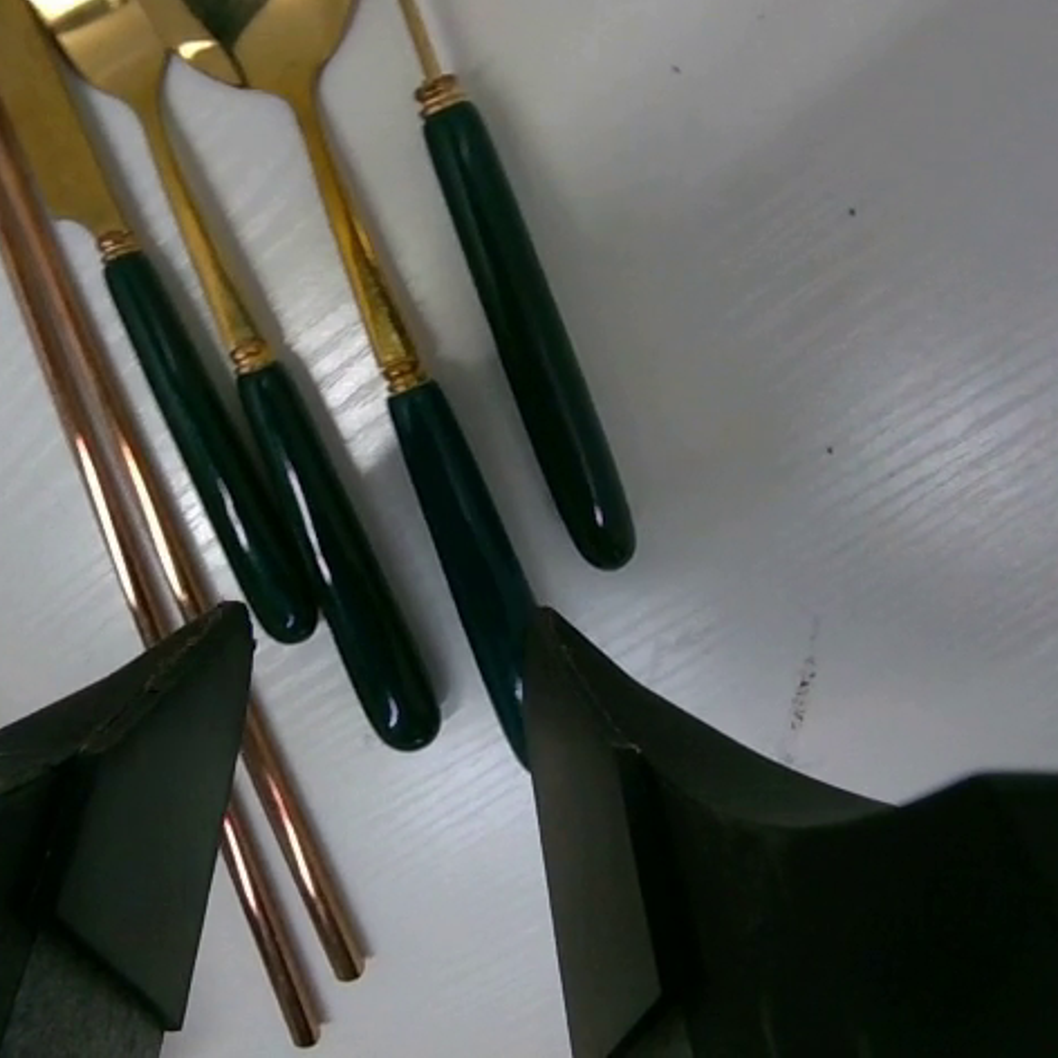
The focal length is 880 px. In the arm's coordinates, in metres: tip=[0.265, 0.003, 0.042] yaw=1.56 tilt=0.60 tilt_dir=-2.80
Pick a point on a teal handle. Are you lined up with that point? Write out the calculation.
Teal handle: pixel (265, 559)
Where the gripper would land if it went straight down: (421, 566)
Offset right in the image ≈ -0.029 m
Offset up in the image ≈ 0.003 m
Image right, in the arm's axes = (cos(yaw), sin(yaw)) = (cos(1.56), sin(1.56)) = (0.011, 1.000)
Image up, in the arm's axes = (-sin(yaw), cos(yaw)) = (-1.000, 0.011)
Move = offset right * image right + offset up * image up = -0.029 * (0.011, 1.000) + 0.003 * (-1.000, 0.011) = (-0.003, -0.029) m
New position = tip + move = (0.265, 0.003) + (-0.003, -0.029) = (0.262, -0.026) m
Distance to move = sqrt((-0.003)^2 + (-0.029)^2) = 0.029 m
Lined up (within 0.02 m)? 0.029 >= 0.02, so no
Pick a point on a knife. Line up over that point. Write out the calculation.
Knife: pixel (16, 50)
Where the gripper would land if it went straight down: (421, 566)
Offset right in the image ≈ -0.075 m
Offset up in the image ≈ 0.095 m
Image right, in the arm's axes = (cos(yaw), sin(yaw)) = (cos(1.56), sin(1.56)) = (0.011, 1.000)
Image up, in the arm's axes = (-sin(yaw), cos(yaw)) = (-1.000, 0.011)
Move = offset right * image right + offset up * image up = -0.075 * (0.011, 1.000) + 0.095 * (-1.000, 0.011) = (-0.096, -0.074) m
New position = tip + move = (0.265, 0.003) + (-0.096, -0.074) = (0.169, -0.071) m
Distance to move = sqrt((-0.096)^2 + (-0.074)^2) = 0.121 m
Lined up before the move (within 0.02 m)? 0.121 >= 0.02, so no
